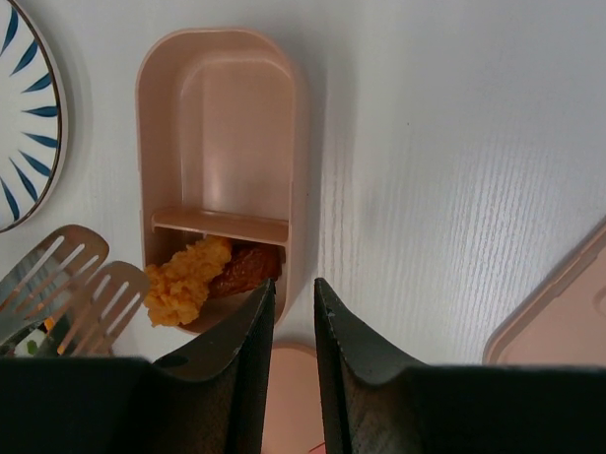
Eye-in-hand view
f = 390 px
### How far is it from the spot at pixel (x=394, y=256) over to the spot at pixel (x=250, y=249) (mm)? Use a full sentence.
The spot at pixel (x=394, y=256) and the spot at pixel (x=250, y=249) are 95 mm apart.

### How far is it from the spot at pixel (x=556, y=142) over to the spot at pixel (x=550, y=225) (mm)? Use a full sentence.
The spot at pixel (x=556, y=142) and the spot at pixel (x=550, y=225) are 48 mm apart.

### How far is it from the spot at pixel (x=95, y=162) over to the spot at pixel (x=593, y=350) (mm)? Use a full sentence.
The spot at pixel (x=95, y=162) and the spot at pixel (x=593, y=350) are 367 mm apart.

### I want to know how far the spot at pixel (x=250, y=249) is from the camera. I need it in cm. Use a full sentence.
The distance from the camera to the spot at pixel (x=250, y=249) is 25.6 cm.

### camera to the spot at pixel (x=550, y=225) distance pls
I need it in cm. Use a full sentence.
The camera is separated from the spot at pixel (x=550, y=225) by 22.7 cm.

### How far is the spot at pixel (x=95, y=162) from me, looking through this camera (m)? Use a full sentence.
The distance between the lens and the spot at pixel (x=95, y=162) is 0.298 m.

